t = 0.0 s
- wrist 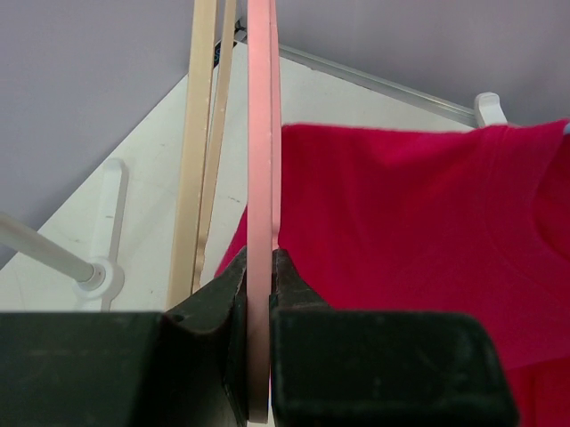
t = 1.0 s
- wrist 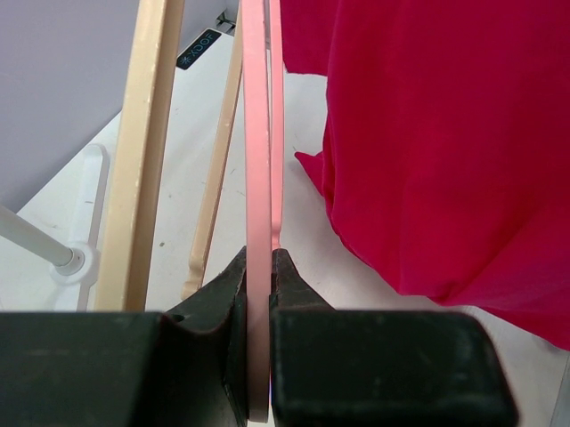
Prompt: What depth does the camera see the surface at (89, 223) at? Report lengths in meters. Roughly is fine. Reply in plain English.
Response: Around 0.47 metres.

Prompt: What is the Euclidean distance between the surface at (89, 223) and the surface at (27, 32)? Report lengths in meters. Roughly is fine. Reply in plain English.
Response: Approximately 0.24 metres.

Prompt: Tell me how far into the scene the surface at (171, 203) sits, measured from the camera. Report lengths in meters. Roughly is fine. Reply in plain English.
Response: 0.50 metres, roughly.

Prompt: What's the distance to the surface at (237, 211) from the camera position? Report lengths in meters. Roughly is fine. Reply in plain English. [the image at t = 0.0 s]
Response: That's 0.50 metres.

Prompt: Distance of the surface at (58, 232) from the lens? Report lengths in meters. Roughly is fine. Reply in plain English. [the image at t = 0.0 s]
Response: Somewhere near 0.51 metres.

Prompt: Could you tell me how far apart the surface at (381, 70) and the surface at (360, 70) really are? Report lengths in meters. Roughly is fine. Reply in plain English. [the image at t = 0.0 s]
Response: I'd say 0.04 metres.

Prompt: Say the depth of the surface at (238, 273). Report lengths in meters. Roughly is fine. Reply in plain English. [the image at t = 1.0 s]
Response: Maybe 0.11 metres.

